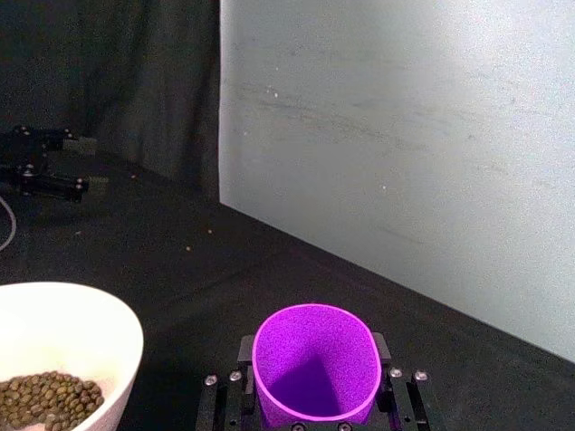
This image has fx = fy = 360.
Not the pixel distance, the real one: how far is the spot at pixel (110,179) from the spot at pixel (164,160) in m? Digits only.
0.292

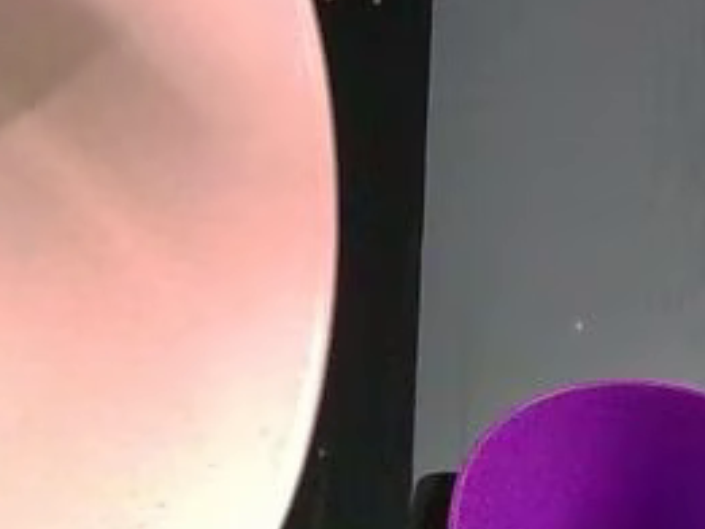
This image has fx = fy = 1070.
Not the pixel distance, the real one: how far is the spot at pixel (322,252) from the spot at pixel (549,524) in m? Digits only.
0.076

